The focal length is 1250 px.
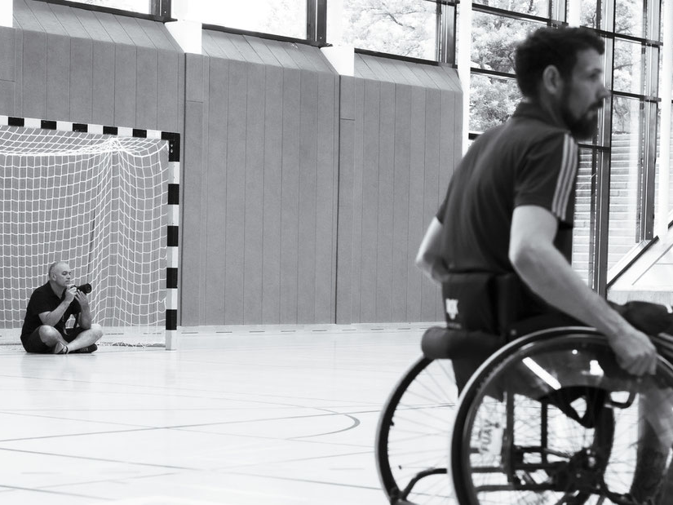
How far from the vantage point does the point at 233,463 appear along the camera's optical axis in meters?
4.79

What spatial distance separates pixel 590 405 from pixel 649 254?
21.2 meters

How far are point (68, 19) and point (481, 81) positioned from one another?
7521mm

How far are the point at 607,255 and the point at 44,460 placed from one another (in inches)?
743

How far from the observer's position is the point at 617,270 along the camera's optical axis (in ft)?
76.0

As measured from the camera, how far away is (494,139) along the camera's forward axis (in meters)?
3.17

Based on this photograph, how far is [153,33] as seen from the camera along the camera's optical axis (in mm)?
15883

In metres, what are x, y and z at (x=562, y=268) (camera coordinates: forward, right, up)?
(2.83, 0.51, -0.03)

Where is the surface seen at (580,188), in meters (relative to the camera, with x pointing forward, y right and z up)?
(22.52, 4.35, 1.14)

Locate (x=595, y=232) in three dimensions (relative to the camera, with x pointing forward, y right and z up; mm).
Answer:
(22484, 4621, 349)

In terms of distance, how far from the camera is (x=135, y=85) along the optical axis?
50.7ft

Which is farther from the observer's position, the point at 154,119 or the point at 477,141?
the point at 154,119

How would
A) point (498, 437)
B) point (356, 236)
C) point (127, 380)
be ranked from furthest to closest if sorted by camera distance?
point (356, 236)
point (127, 380)
point (498, 437)

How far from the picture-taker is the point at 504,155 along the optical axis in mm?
3043

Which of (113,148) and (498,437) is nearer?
(498,437)

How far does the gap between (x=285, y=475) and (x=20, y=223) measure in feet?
33.8

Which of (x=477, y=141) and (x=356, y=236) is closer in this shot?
(x=477, y=141)

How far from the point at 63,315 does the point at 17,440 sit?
623 centimetres

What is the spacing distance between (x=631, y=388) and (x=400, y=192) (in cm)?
1599

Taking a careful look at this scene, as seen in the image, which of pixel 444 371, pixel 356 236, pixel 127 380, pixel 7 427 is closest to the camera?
pixel 444 371

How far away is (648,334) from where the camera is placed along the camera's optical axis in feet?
9.91

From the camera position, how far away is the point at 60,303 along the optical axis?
1126cm

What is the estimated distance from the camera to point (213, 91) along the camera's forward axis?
16298 mm
